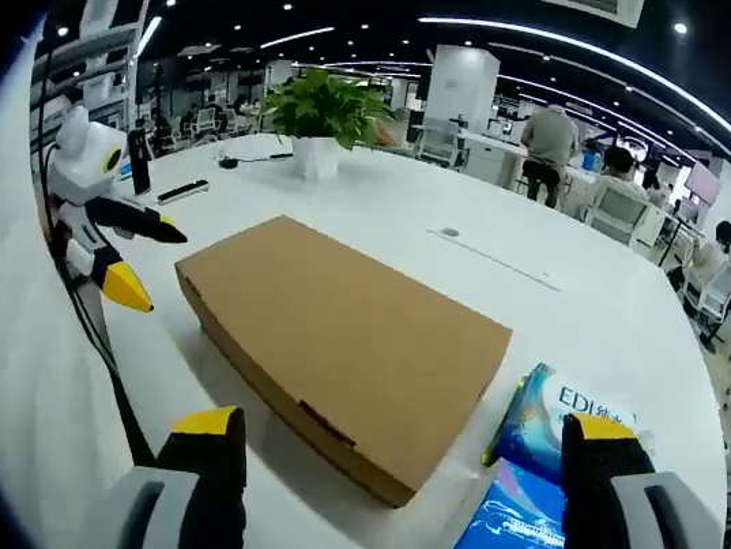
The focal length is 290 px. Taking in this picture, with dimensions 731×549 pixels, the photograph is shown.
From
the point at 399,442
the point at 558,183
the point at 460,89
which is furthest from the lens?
the point at 460,89

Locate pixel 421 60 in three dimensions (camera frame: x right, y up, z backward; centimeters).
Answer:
(105.8, 458.1, -479.2)

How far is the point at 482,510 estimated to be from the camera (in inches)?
4.69

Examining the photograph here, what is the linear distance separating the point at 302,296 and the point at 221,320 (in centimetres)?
6.8

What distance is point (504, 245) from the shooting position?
0.537 metres

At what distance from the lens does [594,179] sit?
2058 millimetres

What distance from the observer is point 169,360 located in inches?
9.90

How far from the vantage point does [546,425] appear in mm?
163

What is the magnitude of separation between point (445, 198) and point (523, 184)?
255.5 cm

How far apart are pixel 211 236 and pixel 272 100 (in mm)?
442

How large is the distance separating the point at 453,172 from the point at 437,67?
4969 mm

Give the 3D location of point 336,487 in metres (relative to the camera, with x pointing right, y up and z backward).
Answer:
(-0.026, -0.162, -0.176)

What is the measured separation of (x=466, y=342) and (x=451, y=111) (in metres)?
5.642

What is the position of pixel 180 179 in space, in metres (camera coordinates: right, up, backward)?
(-0.624, 0.321, -0.777)

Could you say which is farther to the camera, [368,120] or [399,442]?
[368,120]

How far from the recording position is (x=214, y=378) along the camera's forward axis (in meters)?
0.245

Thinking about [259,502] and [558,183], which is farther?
[558,183]

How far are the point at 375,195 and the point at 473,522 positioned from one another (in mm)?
676

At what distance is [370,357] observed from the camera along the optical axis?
0.177 m

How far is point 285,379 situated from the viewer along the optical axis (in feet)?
0.518

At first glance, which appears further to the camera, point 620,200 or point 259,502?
point 620,200

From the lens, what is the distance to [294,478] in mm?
177

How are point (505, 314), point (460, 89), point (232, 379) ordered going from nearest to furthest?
point (232, 379) → point (505, 314) → point (460, 89)
